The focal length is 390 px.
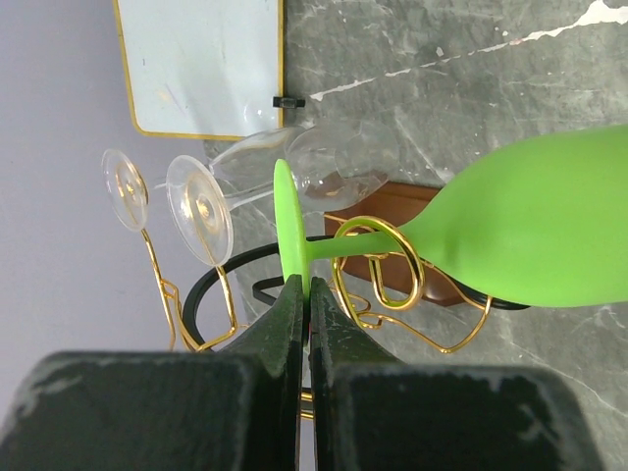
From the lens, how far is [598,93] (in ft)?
0.992

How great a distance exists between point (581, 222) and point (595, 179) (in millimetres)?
18

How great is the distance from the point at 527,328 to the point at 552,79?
24.4 cm

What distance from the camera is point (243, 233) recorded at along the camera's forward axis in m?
0.689

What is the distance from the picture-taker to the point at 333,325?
9.7 centimetres

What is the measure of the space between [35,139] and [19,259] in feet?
0.527

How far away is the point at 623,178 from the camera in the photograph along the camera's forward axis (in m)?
0.141

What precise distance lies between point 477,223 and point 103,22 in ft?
2.085

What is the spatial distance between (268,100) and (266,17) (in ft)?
0.311

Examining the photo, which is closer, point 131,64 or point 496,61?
point 496,61

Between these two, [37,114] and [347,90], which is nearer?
[347,90]

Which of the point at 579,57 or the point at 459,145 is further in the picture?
the point at 459,145

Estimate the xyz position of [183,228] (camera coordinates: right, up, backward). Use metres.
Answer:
(-0.085, 0.007, -0.253)

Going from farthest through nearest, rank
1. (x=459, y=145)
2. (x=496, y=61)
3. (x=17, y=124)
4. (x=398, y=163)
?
(x=17, y=124) > (x=398, y=163) > (x=459, y=145) > (x=496, y=61)

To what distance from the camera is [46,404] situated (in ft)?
0.111

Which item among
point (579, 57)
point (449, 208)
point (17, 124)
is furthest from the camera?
point (17, 124)

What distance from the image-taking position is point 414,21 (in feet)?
1.237

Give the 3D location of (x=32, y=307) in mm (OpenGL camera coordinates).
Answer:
(-380, -94, -514)

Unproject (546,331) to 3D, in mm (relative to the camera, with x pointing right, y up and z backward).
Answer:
(239, -95, -390)

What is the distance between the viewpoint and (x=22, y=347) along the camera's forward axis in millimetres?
508

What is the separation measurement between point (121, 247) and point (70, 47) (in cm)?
29.1

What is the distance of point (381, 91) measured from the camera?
42.5 centimetres

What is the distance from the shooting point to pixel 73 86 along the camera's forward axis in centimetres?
53.5
